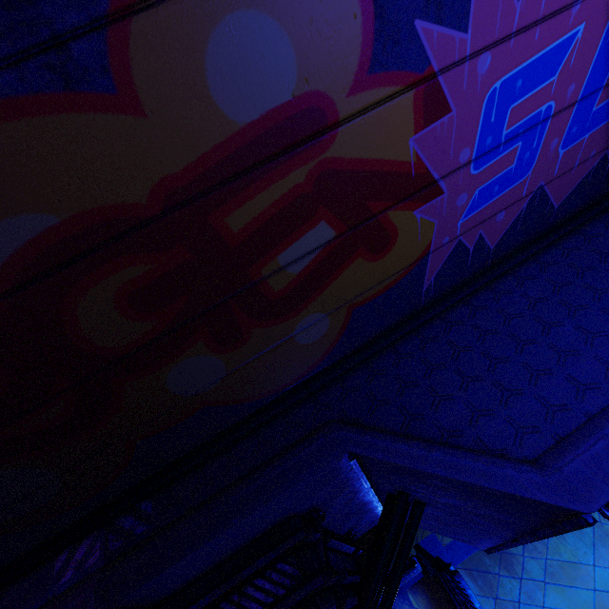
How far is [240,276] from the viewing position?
2.54 metres

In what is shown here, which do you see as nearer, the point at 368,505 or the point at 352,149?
the point at 352,149

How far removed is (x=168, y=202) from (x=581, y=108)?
4.19 meters

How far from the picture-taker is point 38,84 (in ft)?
4.64

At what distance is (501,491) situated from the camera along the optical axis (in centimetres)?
271

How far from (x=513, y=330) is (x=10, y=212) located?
4708 millimetres

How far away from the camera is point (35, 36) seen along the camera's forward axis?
4.36 ft

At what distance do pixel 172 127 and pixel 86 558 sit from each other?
452 cm

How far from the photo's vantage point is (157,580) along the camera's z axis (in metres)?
3.06

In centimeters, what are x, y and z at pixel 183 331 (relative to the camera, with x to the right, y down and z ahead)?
(-104, 23, 262)

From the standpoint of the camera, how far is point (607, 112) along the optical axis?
3.41 m

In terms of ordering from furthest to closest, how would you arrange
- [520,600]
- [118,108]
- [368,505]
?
[520,600]
[368,505]
[118,108]

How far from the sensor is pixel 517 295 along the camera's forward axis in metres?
4.02

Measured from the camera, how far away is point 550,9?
2344mm

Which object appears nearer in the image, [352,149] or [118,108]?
[118,108]

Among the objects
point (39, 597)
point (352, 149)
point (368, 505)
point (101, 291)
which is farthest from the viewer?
point (368, 505)

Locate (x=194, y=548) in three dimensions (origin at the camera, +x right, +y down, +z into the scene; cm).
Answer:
(-111, 246, 307)

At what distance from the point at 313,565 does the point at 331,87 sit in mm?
4580

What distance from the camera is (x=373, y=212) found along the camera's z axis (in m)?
2.77

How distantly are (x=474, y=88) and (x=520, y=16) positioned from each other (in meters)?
0.50

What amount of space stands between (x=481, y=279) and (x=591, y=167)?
191 centimetres

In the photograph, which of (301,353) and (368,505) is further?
(368,505)

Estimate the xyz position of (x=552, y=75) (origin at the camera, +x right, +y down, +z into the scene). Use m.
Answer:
(2.23, -2.06, 2.74)
